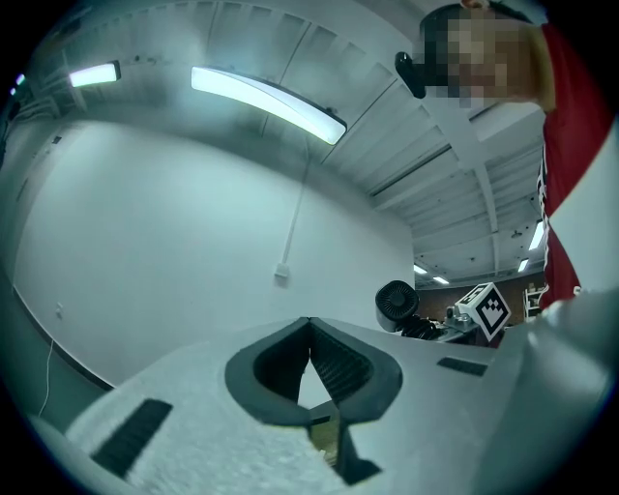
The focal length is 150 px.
the spot at column 353, row 242 range from camera: 4.8 ft
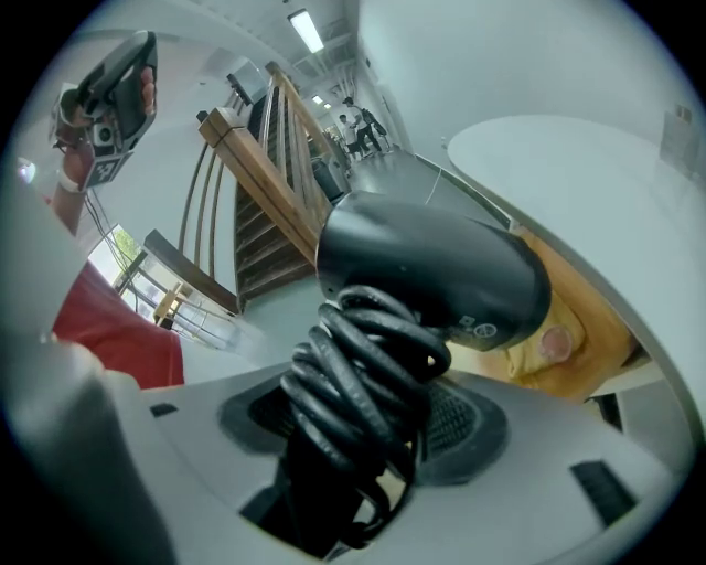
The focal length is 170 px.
the spot at column 228, row 319 range from camera: 6.1 ft
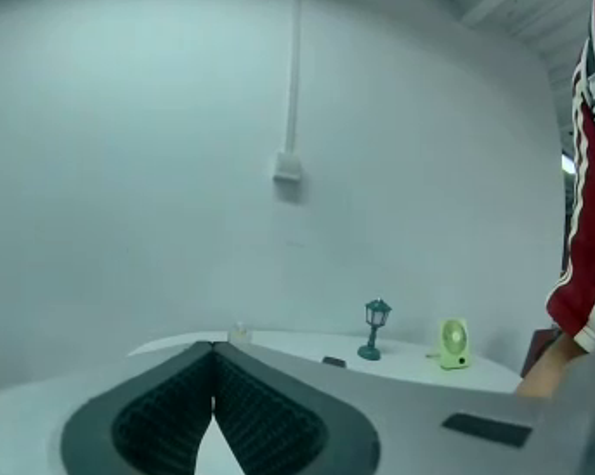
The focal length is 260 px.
the spot at column 450, row 162 range from camera: 3.8 ft
